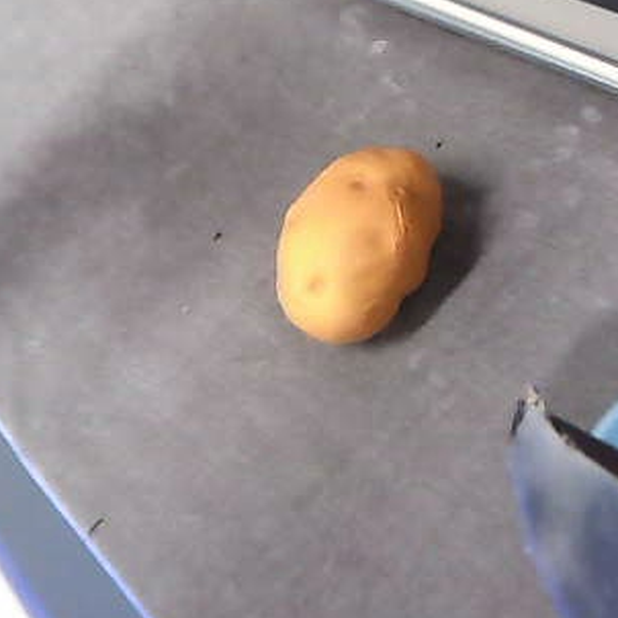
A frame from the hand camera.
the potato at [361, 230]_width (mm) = 90
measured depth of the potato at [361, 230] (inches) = 15.2
